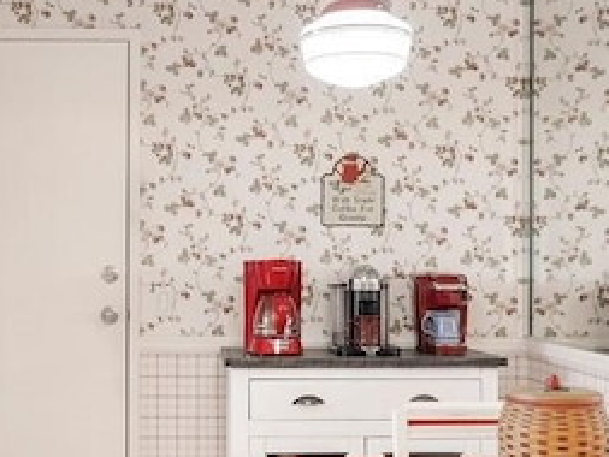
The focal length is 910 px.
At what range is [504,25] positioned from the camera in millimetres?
3699

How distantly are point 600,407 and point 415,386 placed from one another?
1.50 m

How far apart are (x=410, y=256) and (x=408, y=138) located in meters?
0.46

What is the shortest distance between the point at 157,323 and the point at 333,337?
2.20 feet

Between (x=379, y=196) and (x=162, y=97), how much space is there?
0.92 meters

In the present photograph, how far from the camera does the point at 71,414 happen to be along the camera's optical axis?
3.40 metres

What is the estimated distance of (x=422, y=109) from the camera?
364 cm

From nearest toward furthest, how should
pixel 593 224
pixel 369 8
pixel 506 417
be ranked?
1. pixel 506 417
2. pixel 369 8
3. pixel 593 224

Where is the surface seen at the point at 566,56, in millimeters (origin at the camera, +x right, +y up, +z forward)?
(912, 603, 3356)

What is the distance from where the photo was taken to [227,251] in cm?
351

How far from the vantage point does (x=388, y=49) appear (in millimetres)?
2068

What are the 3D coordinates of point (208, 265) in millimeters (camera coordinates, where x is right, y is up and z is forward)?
(-375, -145, 3501)

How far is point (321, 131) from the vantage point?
3.58m

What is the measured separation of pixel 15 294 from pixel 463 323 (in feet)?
5.52

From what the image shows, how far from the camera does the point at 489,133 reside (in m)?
3.67

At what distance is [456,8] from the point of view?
145 inches

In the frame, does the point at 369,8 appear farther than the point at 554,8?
No

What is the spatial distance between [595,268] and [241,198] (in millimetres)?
1284

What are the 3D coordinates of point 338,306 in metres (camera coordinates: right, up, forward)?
(0.12, -0.29, 3.40)

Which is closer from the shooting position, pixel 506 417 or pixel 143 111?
pixel 506 417

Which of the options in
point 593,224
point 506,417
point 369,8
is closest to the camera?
point 506,417

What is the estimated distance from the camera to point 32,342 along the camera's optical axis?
3.40 meters

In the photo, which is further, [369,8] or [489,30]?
[489,30]
